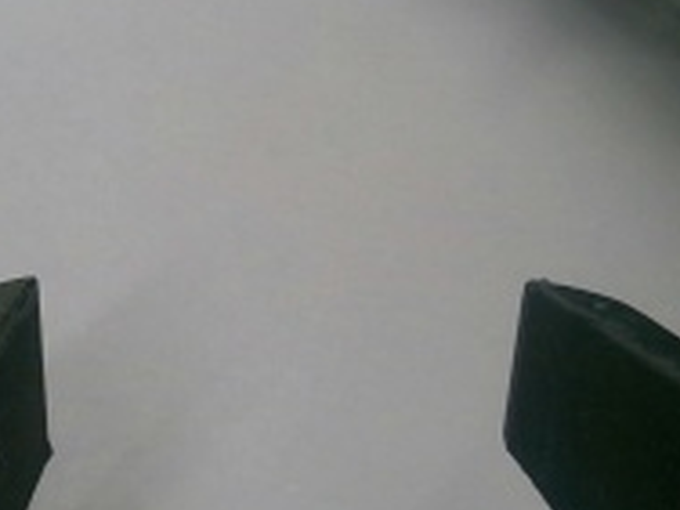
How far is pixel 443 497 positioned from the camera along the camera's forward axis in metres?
0.190

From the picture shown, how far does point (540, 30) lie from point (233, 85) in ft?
0.505

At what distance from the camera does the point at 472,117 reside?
0.286 metres

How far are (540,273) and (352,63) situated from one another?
0.092 metres

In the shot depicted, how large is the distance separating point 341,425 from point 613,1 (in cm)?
27.4

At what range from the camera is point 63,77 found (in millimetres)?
210

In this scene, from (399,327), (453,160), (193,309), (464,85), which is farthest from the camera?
(464,85)

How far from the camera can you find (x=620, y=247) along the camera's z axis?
28.2cm

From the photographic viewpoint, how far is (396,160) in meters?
0.255

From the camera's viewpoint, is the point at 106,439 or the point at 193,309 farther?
the point at 193,309

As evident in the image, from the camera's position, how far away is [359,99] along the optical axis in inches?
10.39

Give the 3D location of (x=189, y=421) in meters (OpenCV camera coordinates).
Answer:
(-0.033, 0.037, 0.169)

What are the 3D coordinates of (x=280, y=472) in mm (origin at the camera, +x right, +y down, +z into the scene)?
(-13, 49, 173)

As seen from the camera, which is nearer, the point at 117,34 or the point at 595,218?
the point at 117,34

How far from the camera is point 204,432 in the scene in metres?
0.169

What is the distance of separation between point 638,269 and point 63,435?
201 millimetres

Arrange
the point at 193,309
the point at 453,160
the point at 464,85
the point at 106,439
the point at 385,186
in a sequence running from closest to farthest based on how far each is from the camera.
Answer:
the point at 106,439 → the point at 193,309 → the point at 385,186 → the point at 453,160 → the point at 464,85

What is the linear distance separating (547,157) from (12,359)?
0.779 feet

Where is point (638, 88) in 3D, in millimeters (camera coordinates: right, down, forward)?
(117, -66, 349)

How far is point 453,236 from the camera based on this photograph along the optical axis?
246mm

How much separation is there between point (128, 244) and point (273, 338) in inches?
1.67

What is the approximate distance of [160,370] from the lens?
0.173 m

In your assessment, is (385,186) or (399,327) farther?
(385,186)
